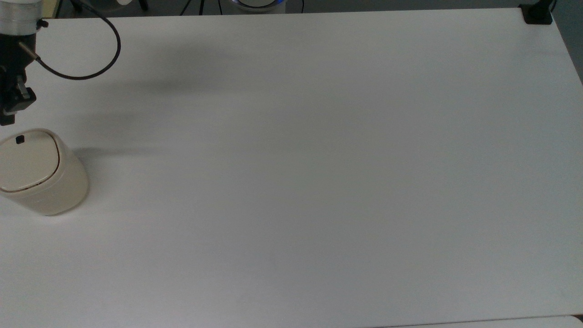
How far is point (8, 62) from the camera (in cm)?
59.1
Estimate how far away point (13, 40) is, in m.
0.58
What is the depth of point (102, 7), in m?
0.61
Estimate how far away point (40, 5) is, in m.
0.58
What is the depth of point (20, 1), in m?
0.54
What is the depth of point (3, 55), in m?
0.58
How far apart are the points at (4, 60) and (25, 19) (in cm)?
7.2
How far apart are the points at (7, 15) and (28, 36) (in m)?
0.06
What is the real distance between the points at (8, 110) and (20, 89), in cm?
5.1
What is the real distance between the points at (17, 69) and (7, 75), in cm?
2.2
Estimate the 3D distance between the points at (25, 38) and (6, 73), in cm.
6.4
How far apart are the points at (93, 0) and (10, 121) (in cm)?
26.3
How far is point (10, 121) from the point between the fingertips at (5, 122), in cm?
1.7
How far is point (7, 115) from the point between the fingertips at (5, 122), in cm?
3.0
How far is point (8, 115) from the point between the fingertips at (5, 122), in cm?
3.0
